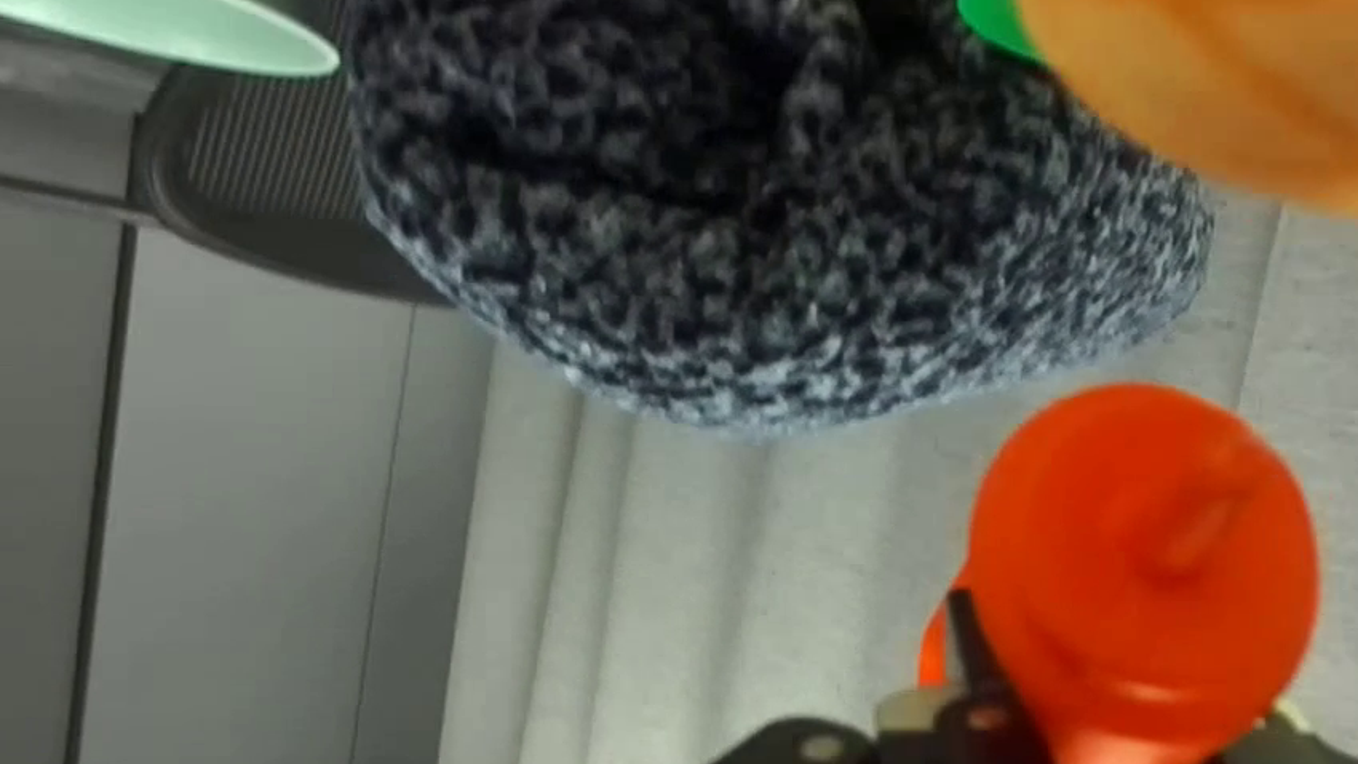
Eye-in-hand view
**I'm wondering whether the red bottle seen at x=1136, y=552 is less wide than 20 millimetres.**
no

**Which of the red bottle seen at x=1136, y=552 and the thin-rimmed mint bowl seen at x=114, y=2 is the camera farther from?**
the thin-rimmed mint bowl

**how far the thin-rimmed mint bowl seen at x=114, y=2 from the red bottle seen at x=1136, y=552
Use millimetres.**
481 millimetres

